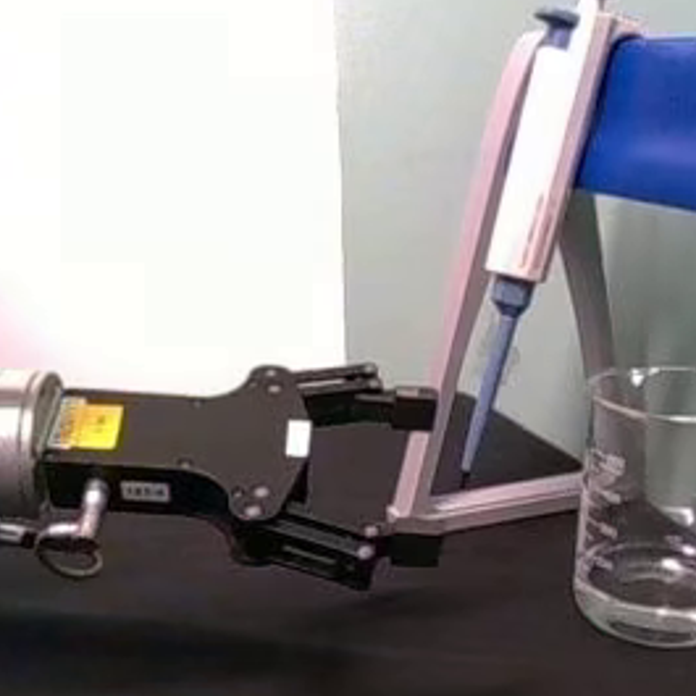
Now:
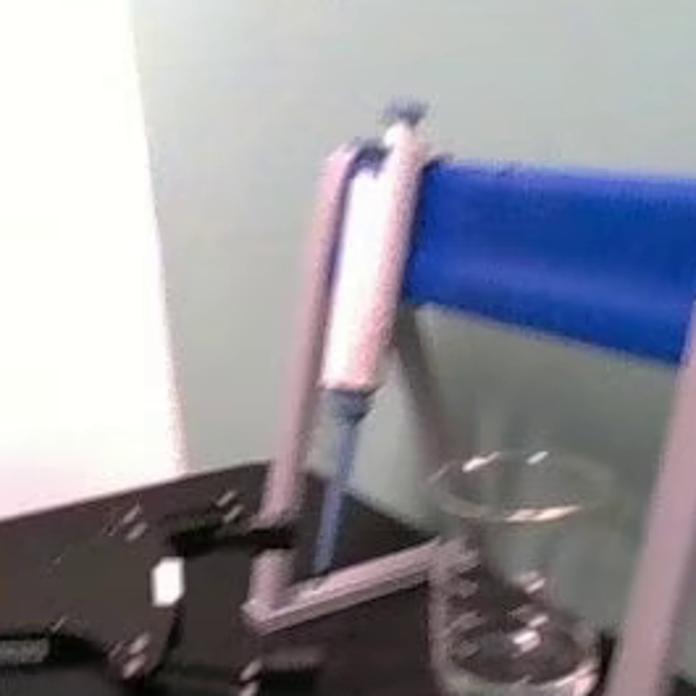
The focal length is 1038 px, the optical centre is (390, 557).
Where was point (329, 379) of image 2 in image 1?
[493, 268]
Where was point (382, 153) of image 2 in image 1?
[567, 24]
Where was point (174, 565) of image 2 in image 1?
[304, 426]
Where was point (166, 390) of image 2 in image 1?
[335, 316]
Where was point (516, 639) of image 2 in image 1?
[662, 565]
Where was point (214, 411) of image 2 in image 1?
[379, 338]
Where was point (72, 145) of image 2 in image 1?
[265, 60]
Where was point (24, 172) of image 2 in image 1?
[217, 84]
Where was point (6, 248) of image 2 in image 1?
[192, 160]
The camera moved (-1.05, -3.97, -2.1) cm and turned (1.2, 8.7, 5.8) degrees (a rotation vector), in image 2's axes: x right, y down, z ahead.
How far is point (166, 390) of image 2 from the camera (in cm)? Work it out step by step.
Same point in image 1: (335, 316)
Lens distortion: small
Corrected for the turn = (335, 316) rotated by (-1.2, -8.7, -5.8) degrees = (152, 349)
Disparity in y = 349 - 390 = -41 px
Pixels from centre = 349 - 557 = -208 px
Depth = (focal length * move down - pixels from centre * move ahead) / disparity = (1038 * (-3.97) - (-208) * (-2.1)) / (-41) = (-4120.86 - 436.8) / (-41) = -4557.66 / (-41) = 111.2 cm
